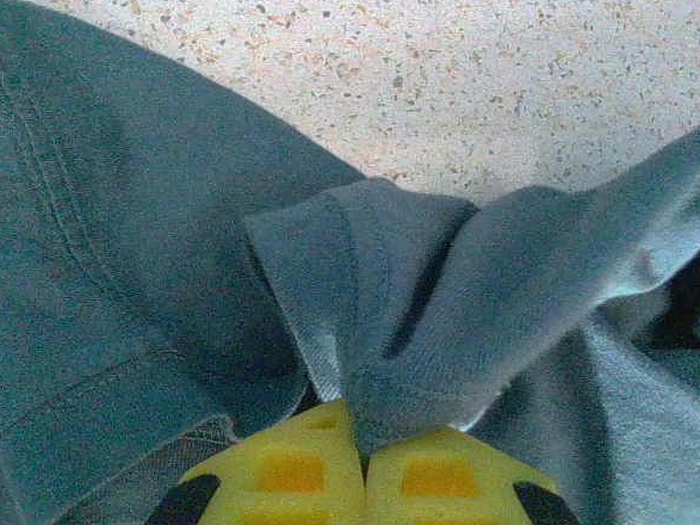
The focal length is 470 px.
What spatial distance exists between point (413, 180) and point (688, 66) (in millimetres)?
151

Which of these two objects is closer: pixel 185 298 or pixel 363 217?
pixel 363 217

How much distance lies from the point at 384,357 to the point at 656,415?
0.11 metres

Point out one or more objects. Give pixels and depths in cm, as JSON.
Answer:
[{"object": "t-shirt", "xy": [419, 319], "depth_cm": 9.4}]

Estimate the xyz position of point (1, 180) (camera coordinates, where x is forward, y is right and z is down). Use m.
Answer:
(0.146, -0.109, -0.026)

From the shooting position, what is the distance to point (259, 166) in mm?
171

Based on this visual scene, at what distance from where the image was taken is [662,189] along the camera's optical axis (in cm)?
10.0

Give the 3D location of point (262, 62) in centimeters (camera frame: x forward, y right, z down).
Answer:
(17.9, -3.4, -7.7)

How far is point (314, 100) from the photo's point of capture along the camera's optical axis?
0.18 meters

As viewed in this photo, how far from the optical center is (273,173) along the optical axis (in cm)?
17.2

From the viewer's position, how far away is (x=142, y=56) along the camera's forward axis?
0.16 meters

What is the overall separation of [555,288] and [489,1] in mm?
161

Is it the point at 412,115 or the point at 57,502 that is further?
the point at 412,115

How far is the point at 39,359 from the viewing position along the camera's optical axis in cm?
13.5

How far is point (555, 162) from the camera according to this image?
0.20 metres

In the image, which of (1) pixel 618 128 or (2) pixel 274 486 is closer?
(2) pixel 274 486

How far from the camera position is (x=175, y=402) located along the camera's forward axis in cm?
13.7

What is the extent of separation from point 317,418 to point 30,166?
131 millimetres
